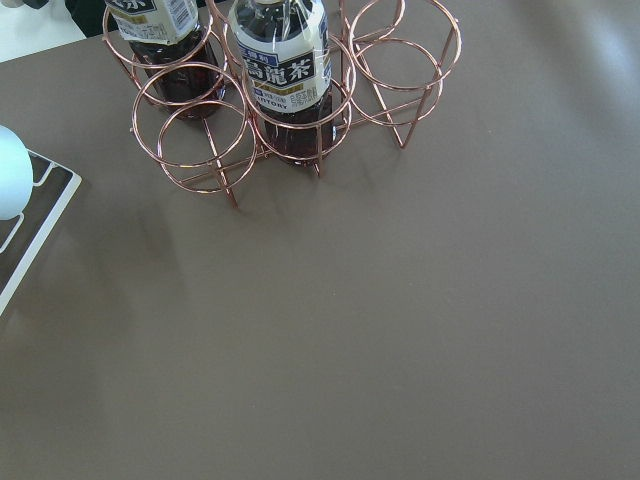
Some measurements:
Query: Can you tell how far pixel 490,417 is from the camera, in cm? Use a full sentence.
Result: The range from the camera to pixel 490,417 is 41.6 centimetres.
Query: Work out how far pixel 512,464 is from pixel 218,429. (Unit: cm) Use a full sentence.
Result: Measured in 3D, the distance from pixel 512,464 to pixel 218,429 is 26.2 centimetres.
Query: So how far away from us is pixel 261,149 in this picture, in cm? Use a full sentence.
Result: From the lens, pixel 261,149 is about 46.9 centimetres away.
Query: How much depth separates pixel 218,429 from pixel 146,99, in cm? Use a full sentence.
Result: Compared with pixel 218,429, pixel 146,99 is farther from the lens by 6.5 centimetres.
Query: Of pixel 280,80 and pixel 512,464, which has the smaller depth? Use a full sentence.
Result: Between pixel 280,80 and pixel 512,464, the one more in the foreground is pixel 280,80.
